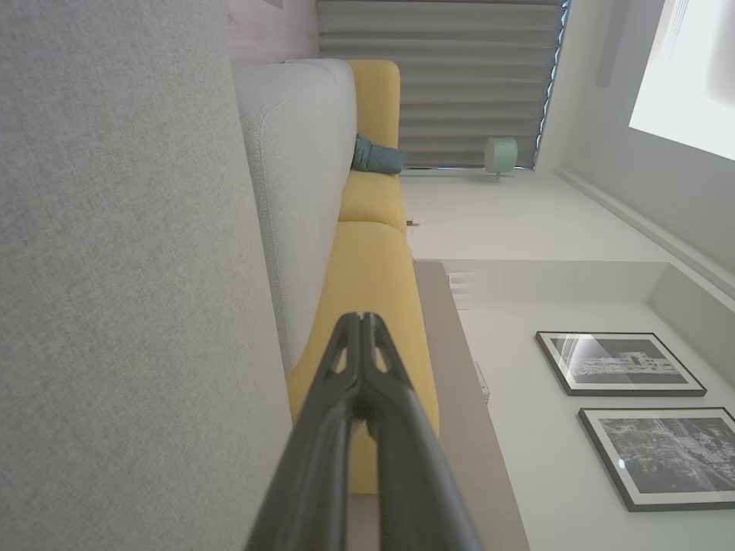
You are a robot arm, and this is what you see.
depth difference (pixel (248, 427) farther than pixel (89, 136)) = 0.19 m.
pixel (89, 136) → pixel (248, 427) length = 0.28 m.
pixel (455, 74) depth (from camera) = 3.41 m.
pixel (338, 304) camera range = 1.12 m.
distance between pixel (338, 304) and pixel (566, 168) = 3.46 m.
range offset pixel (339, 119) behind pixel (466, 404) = 0.27 m.
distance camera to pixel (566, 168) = 3.70 m.
